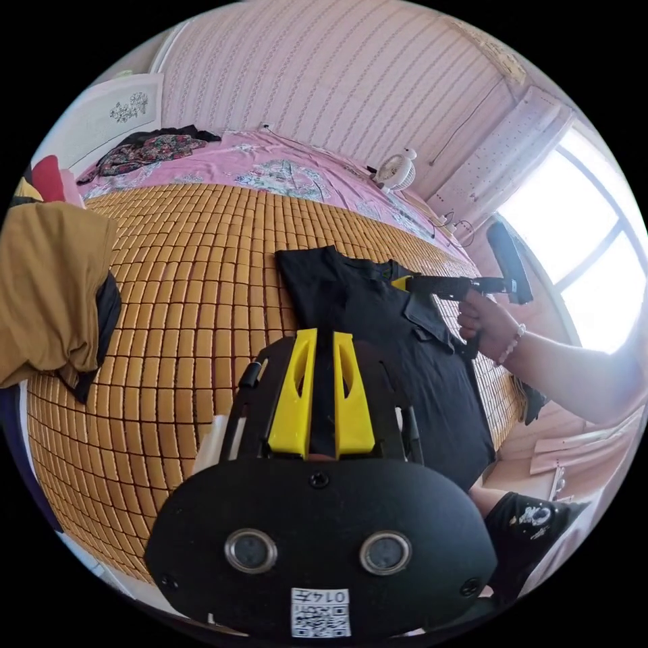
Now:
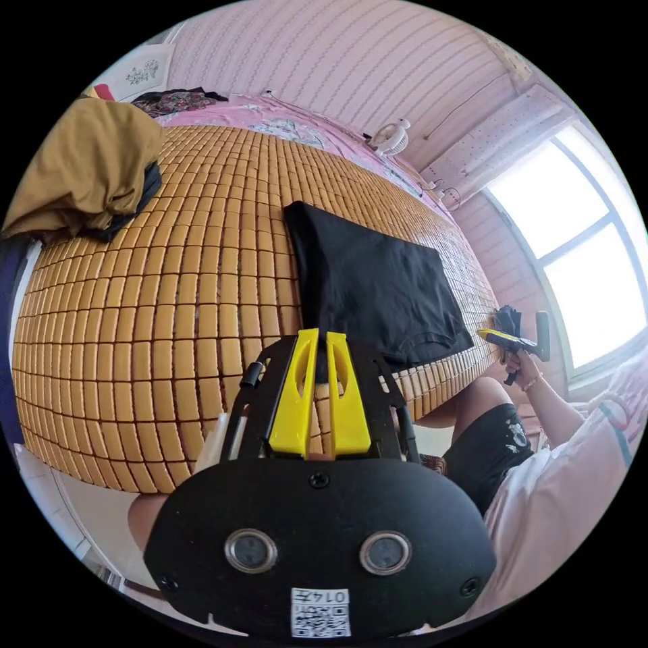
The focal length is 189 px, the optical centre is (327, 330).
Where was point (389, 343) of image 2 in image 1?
hidden
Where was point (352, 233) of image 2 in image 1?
hidden
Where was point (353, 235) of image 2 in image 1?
hidden
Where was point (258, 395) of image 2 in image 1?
on the gripper
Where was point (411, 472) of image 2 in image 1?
on the gripper
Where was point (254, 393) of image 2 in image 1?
on the gripper
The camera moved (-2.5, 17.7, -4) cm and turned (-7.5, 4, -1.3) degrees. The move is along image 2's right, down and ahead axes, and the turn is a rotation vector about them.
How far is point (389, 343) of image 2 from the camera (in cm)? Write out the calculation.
Same point in image 1: hidden, so can't triangulate
Depth: about 27.4 cm
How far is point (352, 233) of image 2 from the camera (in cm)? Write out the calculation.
Same point in image 1: hidden, so can't triangulate
Depth: about 33.4 cm
